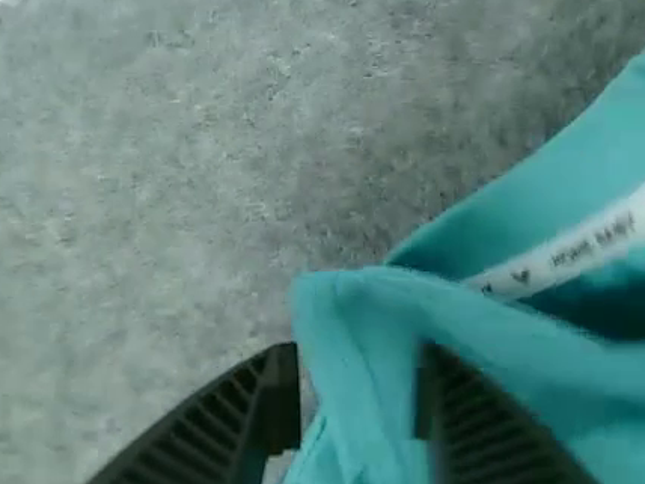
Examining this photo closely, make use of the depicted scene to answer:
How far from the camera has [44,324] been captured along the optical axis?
0.231 m

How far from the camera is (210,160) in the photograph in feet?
0.781

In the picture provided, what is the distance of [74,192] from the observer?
243 millimetres

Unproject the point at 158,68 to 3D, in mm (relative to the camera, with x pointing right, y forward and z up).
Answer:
(-60, 252, 63)

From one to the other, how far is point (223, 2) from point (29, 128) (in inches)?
3.36

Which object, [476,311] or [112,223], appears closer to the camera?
[476,311]

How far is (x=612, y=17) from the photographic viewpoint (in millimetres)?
229

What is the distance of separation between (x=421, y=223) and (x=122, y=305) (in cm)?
10.3

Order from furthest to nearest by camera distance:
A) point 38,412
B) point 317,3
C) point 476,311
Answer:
1. point 317,3
2. point 38,412
3. point 476,311

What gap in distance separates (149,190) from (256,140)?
0.041 m

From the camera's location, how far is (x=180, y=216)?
23.4 centimetres

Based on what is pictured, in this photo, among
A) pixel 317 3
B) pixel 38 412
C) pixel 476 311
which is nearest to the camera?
pixel 476 311

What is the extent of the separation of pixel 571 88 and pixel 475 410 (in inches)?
5.98

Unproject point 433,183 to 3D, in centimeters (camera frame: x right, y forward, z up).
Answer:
(3.6, 22.3, 1.9)

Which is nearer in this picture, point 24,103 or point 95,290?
point 95,290

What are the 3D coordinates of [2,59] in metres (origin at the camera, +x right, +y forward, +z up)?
(-0.122, 0.264, 0.069)

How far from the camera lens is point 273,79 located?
0.243 metres

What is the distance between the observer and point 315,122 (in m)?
0.235

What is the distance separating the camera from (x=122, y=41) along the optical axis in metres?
0.257

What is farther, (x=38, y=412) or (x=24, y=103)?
(x=24, y=103)

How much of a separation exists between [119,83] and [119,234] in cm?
5.8

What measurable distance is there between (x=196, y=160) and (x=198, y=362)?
0.070 m

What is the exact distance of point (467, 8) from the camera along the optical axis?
0.238 meters
